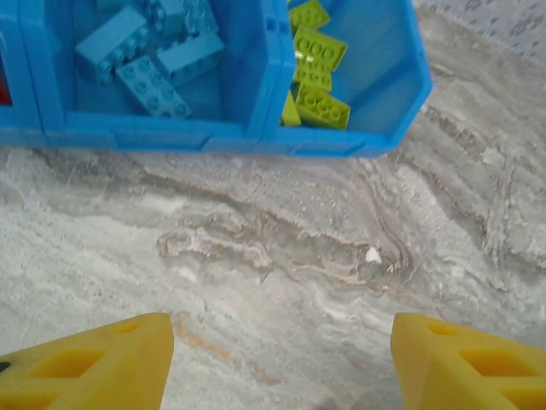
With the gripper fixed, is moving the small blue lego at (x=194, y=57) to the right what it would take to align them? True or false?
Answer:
true
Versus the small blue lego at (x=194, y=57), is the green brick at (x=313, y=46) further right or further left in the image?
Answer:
right
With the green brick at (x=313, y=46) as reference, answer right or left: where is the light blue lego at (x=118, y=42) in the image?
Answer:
left
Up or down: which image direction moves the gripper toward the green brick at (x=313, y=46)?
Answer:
up
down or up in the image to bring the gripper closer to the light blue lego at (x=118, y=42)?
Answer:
up
